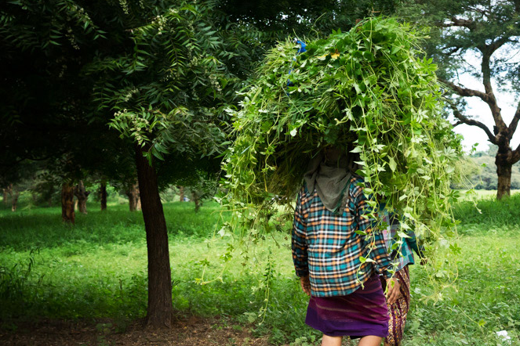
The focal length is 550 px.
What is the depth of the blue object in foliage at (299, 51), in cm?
355.1
